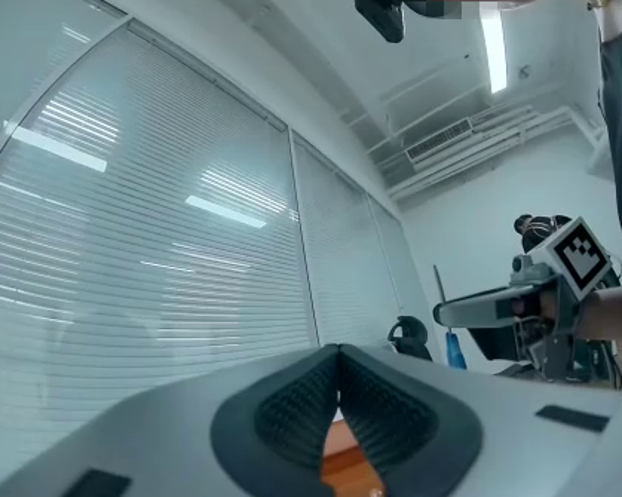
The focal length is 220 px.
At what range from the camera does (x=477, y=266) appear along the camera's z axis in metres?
2.18

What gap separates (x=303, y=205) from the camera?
1.16m

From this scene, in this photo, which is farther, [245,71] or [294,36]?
[294,36]

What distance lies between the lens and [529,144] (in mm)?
1999

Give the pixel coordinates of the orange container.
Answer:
(342, 468)

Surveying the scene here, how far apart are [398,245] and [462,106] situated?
78.84 inches

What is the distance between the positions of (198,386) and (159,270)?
23.34 inches

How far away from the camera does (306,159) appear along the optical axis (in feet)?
4.54

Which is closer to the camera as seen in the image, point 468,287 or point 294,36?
point 294,36

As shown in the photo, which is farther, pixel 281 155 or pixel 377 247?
pixel 377 247

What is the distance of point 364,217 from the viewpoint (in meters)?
1.81

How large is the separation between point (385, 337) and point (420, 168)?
2.15m

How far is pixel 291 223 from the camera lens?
1048 mm

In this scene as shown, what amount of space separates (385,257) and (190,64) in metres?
1.87

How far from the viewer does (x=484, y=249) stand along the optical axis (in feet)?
7.13

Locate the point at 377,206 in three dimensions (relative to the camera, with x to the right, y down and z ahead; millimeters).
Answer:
(693, -432, 2229)

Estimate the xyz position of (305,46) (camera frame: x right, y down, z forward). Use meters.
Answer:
(-0.098, -1.907, 1.659)

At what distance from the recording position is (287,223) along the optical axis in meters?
1.02
